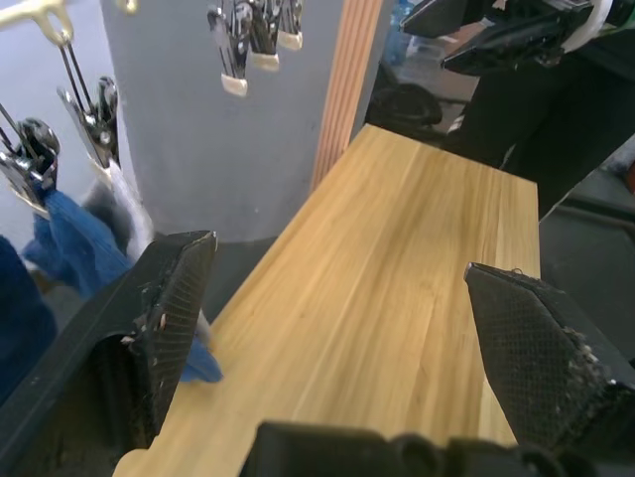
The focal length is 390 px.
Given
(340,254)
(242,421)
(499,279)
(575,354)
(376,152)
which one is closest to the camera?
(575,354)

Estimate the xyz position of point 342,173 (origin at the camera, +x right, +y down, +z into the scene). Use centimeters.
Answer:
(3.4, -8.9, 53.5)

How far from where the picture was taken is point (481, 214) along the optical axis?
18.88 inches

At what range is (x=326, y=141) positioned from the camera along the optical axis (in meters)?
0.573

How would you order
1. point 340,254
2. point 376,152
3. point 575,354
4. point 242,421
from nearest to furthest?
point 575,354 < point 242,421 < point 340,254 < point 376,152

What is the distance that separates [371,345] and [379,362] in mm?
17

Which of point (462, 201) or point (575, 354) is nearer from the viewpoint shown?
point (575, 354)

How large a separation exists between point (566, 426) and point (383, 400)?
0.839ft

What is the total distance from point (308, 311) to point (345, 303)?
1.46 inches

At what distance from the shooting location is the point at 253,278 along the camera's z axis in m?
0.375

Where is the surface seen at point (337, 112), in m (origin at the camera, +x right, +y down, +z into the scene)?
(0.027, -0.173, 0.537)

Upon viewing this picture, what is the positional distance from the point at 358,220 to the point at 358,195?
0.053 meters

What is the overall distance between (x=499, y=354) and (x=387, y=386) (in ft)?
0.799

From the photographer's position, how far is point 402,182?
52.9cm

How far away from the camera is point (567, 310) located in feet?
0.242

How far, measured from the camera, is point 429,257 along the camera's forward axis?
419mm

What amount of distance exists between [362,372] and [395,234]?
0.178 metres

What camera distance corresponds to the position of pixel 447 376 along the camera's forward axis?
0.319 m

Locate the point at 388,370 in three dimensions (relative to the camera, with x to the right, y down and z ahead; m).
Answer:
(0.058, 0.109, 0.322)

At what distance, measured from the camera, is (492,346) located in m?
0.091

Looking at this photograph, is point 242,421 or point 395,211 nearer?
point 242,421

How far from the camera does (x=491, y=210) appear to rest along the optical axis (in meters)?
0.485

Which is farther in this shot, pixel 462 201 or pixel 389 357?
pixel 462 201
